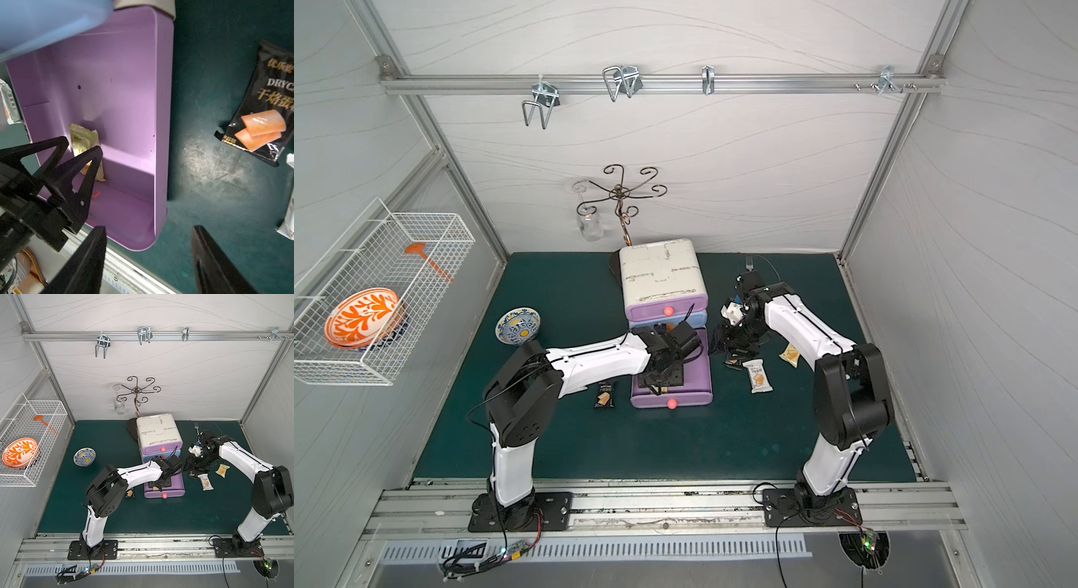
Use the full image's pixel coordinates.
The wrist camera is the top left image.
1. How far should you strafe to line up with the pale yellow cookie packet near (82, 142)?
1. left 8.4 cm
2. right 8.4 cm
1. left 8.4 cm
2. If the hand keeps moving straight where it points, how far until the fingertips are level with the pale yellow cookie packet near (82, 142)?
1. 7.3 cm
2. 14.1 cm
2. 14.1 cm
